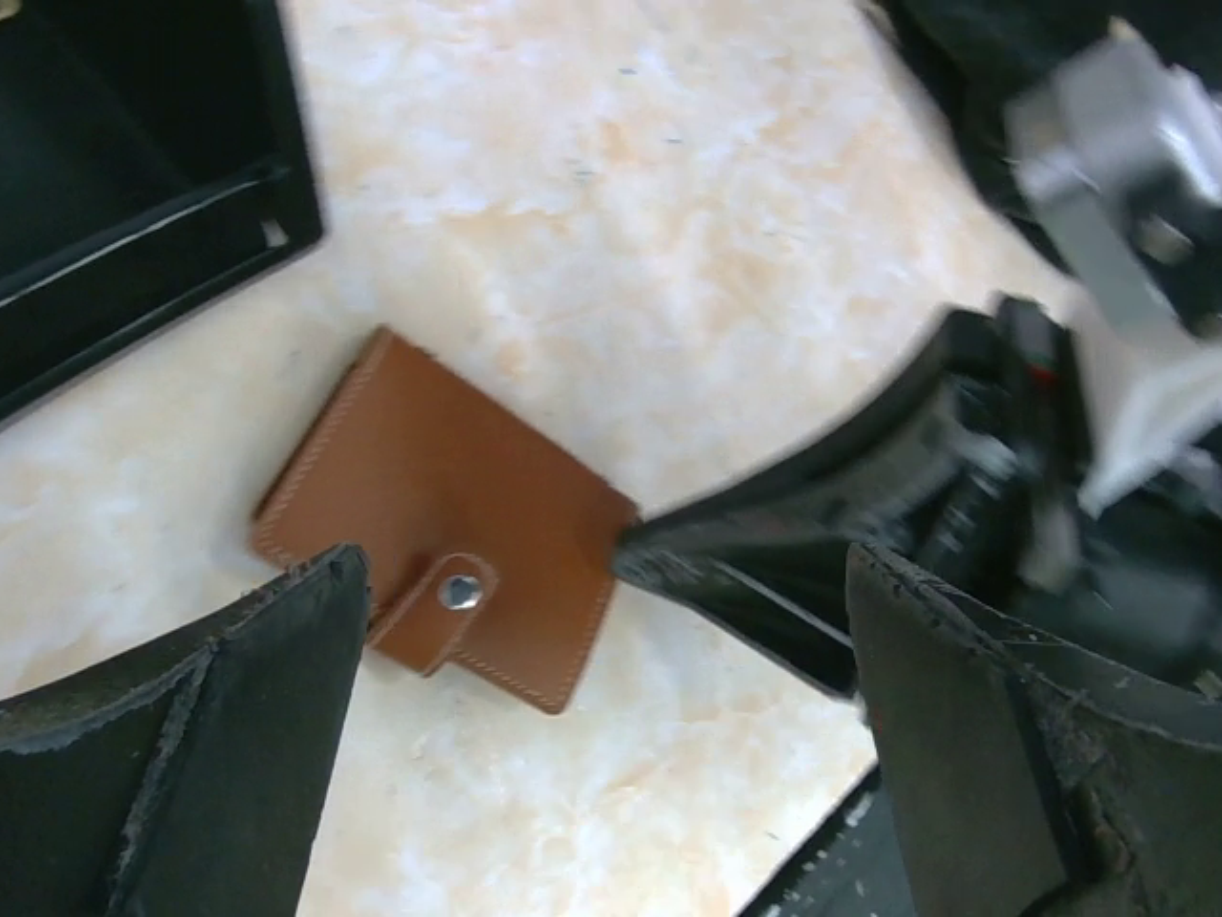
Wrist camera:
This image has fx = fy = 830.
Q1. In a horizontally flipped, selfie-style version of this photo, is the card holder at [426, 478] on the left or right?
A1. Right.

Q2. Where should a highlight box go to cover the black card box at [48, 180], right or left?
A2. Left.

